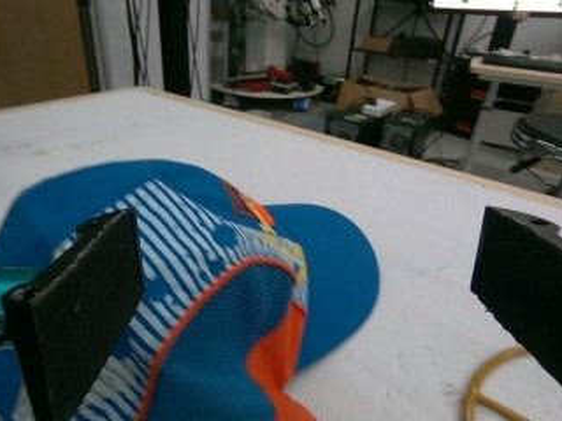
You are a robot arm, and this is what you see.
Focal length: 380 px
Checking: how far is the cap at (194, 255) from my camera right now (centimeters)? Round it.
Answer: About 12 cm from the camera.
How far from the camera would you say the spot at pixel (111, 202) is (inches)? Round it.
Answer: About 5 in.
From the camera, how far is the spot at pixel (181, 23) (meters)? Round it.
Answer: The spot at pixel (181, 23) sits about 1.37 m away.
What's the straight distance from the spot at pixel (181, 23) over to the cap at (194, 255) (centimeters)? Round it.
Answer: Straight line: 147 cm.
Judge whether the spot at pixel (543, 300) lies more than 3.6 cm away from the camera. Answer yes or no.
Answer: yes
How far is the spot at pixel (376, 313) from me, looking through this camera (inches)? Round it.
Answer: 10 in.
